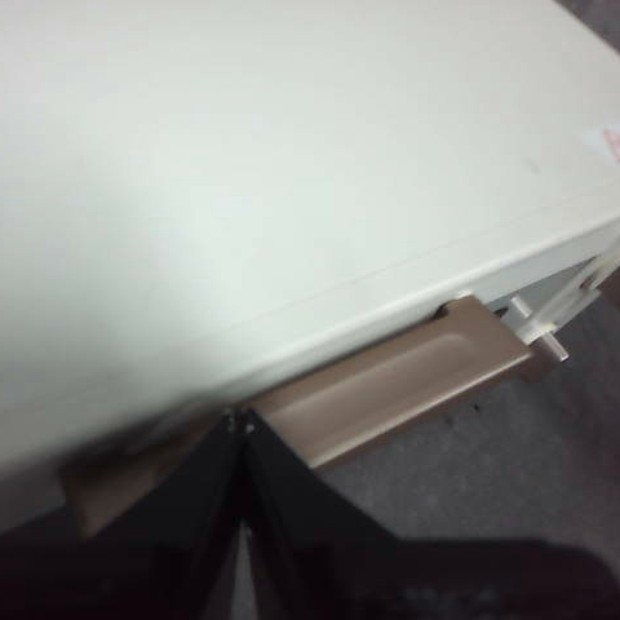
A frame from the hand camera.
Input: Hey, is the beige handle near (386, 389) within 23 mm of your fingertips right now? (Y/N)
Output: N
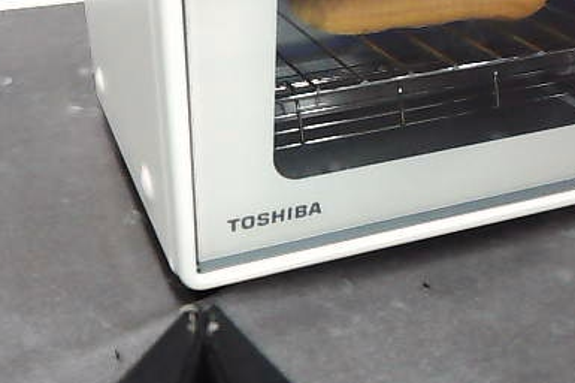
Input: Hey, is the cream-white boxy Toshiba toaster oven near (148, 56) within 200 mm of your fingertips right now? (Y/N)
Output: Y
